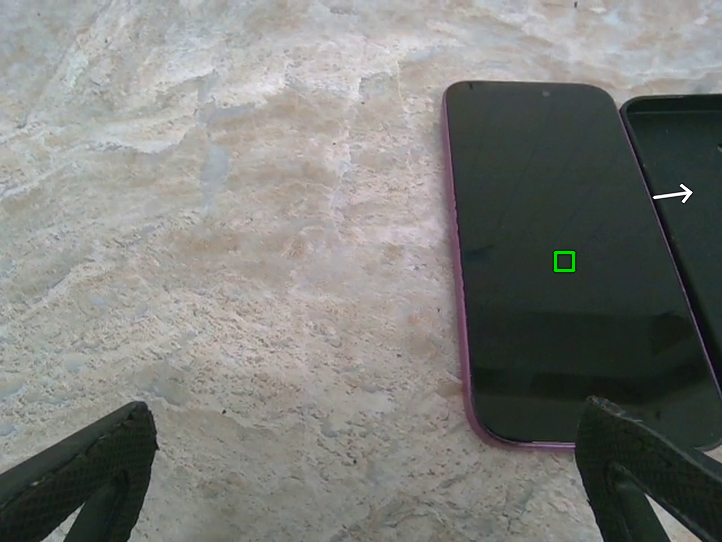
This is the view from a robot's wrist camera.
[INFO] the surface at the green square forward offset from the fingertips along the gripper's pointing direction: 5.9 cm.
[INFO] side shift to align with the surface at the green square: 6.5 cm to the right.
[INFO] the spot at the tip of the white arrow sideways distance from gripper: 12.2 cm to the right.
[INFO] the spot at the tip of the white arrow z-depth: 16.3 cm.
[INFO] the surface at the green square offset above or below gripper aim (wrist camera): 1.1 cm up.
